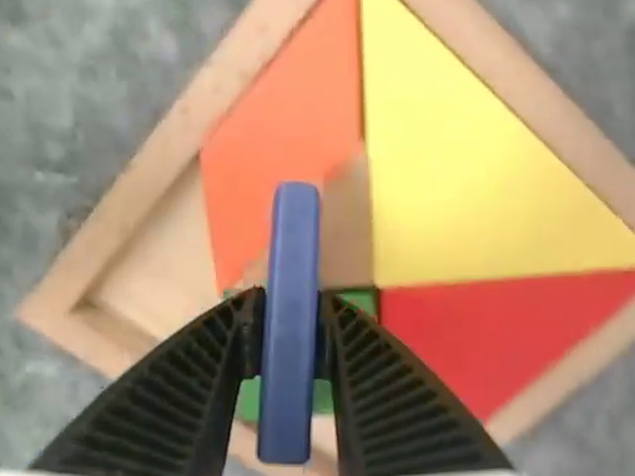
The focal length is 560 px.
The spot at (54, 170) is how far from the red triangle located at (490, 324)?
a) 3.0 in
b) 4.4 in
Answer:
b) 4.4 in
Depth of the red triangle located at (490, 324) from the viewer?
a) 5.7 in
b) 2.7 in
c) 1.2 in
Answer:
a) 5.7 in
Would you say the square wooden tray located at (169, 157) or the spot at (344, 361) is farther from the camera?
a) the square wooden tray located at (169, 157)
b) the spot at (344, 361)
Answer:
a) the square wooden tray located at (169, 157)
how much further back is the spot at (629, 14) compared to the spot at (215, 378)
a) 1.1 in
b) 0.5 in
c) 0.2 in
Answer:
a) 1.1 in
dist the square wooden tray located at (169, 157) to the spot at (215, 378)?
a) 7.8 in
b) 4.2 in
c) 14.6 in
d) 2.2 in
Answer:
d) 2.2 in
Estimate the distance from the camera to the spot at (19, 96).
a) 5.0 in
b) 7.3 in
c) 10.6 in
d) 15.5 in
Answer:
a) 5.0 in
